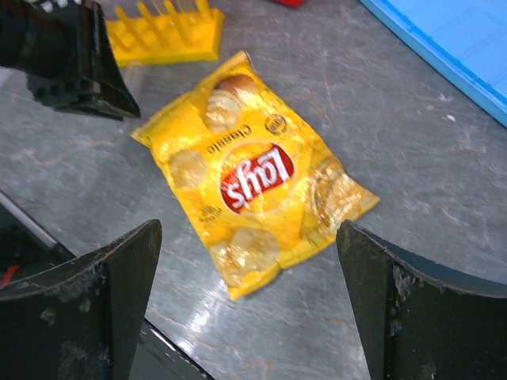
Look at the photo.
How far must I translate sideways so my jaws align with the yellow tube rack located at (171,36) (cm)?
10.5 centimeters to the left
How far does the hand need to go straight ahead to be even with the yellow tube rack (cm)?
35.7 centimeters
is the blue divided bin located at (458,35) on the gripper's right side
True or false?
true
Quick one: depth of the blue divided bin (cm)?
34.6 centimeters
